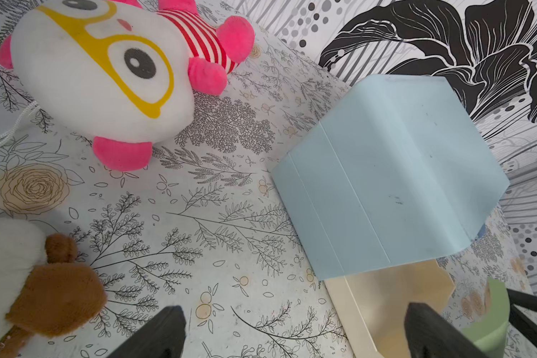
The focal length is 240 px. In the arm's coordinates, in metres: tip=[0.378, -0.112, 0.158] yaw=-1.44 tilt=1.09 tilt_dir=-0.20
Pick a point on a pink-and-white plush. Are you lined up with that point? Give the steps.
Pink-and-white plush: at (112, 63)
Going straight down, the gripper lands at: (199, 322)
Gap right in the picture ≈ -0.107 m
Gap up in the picture ≈ 0.148 m
Picture right, in the arm's axes = (cos(yaw), sin(yaw)) = (cos(-1.44), sin(-1.44)) = (0.130, -0.991)
Picture up, in the arm's axes = (-sin(yaw), cos(yaw)) = (0.991, 0.130)
Move = gap right * picture right + gap up * picture up = -0.107 * (0.130, -0.991) + 0.148 * (0.991, 0.130) = (0.133, 0.125) m
Goal = tip + move = (0.378, -0.112) + (0.133, 0.125) = (0.511, 0.013) m
Distance to move = sqrt(0.133^2 + 0.125^2) = 0.183 m
Lined up (within 0.02 m)? 0.183 >= 0.02, so no
